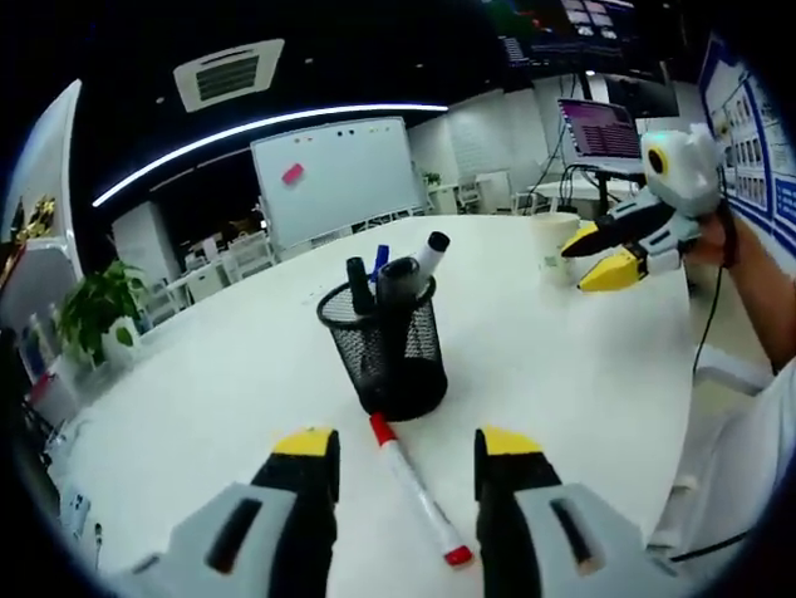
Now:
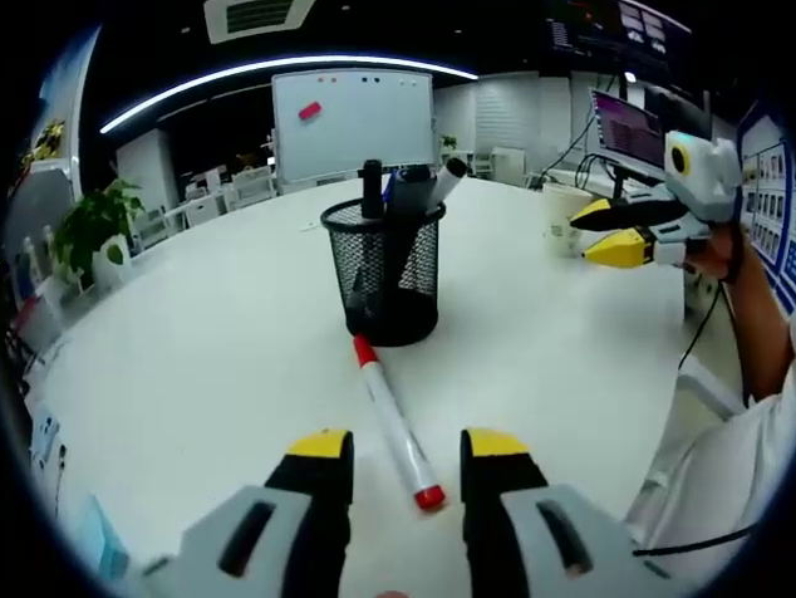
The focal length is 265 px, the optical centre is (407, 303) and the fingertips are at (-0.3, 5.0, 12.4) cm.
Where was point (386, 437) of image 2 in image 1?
[412, 508]
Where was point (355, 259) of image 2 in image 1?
[357, 348]
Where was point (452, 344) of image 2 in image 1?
[465, 405]
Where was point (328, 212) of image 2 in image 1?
[323, 303]
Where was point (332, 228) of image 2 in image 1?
[329, 325]
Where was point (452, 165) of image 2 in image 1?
[433, 240]
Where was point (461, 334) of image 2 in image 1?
[473, 393]
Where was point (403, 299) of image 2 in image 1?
[410, 376]
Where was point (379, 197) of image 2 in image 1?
[368, 293]
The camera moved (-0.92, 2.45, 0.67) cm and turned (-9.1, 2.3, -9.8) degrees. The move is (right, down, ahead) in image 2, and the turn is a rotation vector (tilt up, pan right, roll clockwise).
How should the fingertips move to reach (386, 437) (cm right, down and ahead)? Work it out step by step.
In image 1: (412, 508)
Lens distortion: too large to triangulate
Estimated depth ≈ 13.8 cm
Right of the camera ≈ -1.2 cm
Down from the camera ≈ 7.7 cm
Offset = (right, down, depth) - fingertips = (-1.2, 7.7, 13.8) - (-0.3, 5.0, 12.4) = (-0.9, 2.7, 1.4) cm
Between the fingers? no
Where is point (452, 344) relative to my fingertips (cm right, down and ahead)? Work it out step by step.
In image 1: (465, 405)
Lens distortion: too large to triangulate
Estimated depth ≈ 20.2 cm
Right of the camera = (x - centre x) · depth / focal length = (452 - 407) · 20.2 / 265 = 3.4 cm
Down from the camera = (y - centre y) · depth / focal length = (344 - 303) · 20.2 / 265 = 3.1 cm
Offset = (right, down, depth) - fingertips = (3.4, 3.1, 20.2) - (-0.3, 5.0, 12.4) = (3.7, -1.9, 7.8) cm
Between the fingers? no
